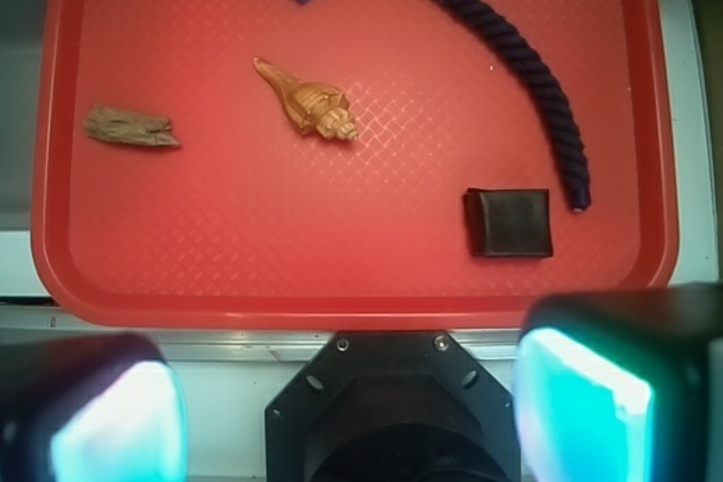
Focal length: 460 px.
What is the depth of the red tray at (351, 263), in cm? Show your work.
True size ≈ 40.7 cm
Edges: (39, 103), (666, 103)
Size in the image = 666 − 39 = 627 px
Distance from the camera = focal length × true size / size in the image = 460 × 40.7 / 627 = 29.9 cm
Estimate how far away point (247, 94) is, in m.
0.297
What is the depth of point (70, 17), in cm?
29.3
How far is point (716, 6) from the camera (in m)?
0.291
